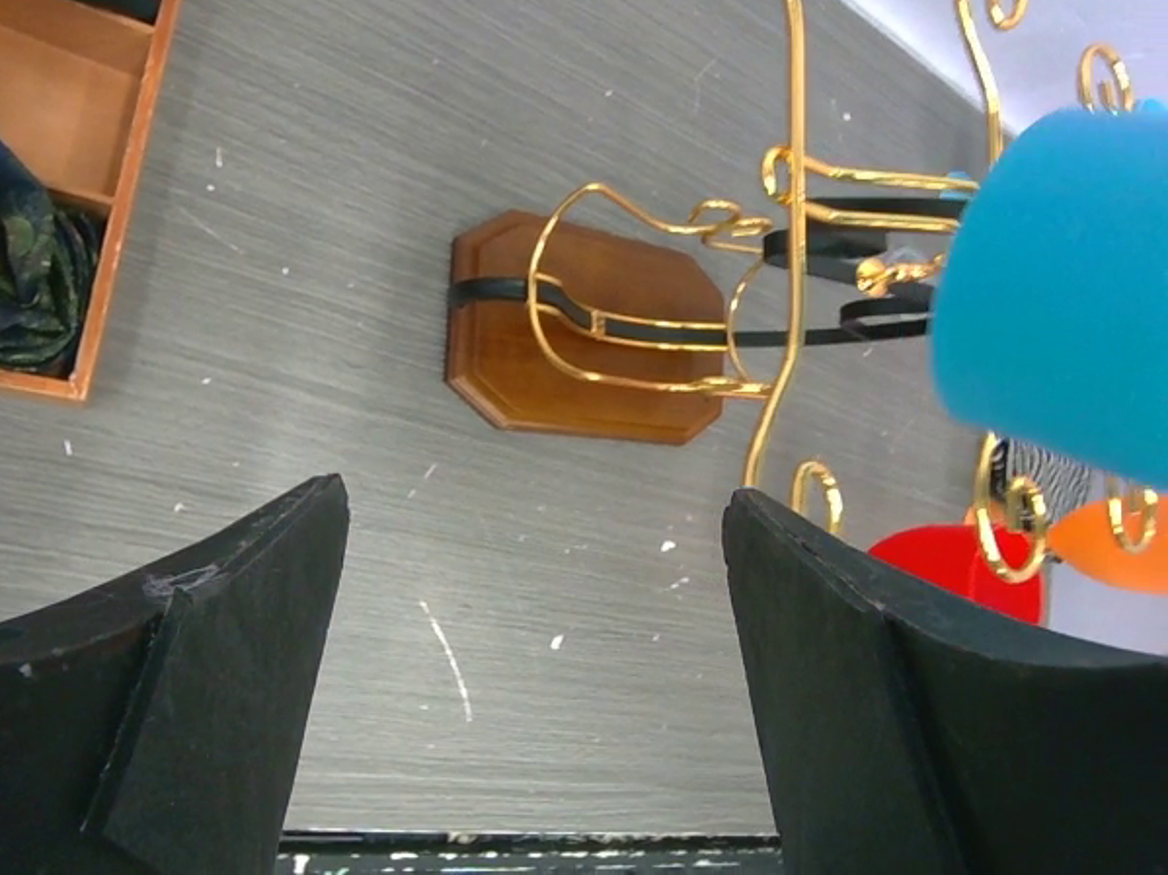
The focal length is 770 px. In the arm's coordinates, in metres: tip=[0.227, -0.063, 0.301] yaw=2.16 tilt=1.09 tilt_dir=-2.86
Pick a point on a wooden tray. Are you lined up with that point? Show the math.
Wooden tray: at (61, 75)
Spot straight below the gripper: (259, 502)
Offset right in the image ≈ -0.105 m
Offset up in the image ≈ 0.203 m
Image right, in the arm's axes = (cos(yaw), sin(yaw)) = (cos(2.16), sin(2.16)) = (-0.556, 0.831)
Image up, in the arm's axes = (-sin(yaw), cos(yaw)) = (-0.831, -0.556)
Move = offset right × image right + offset up × image up = -0.105 × (-0.556, 0.831) + 0.203 × (-0.831, -0.556) = (-0.110, -0.200) m
New position = tip + move = (0.227, -0.063) + (-0.110, -0.200) = (0.117, -0.263) m
Length of the move = √((-0.110)² + (-0.200)²) = 0.228 m
Lined up (within 0.02 m)? 0.228 ≥ 0.02, so no
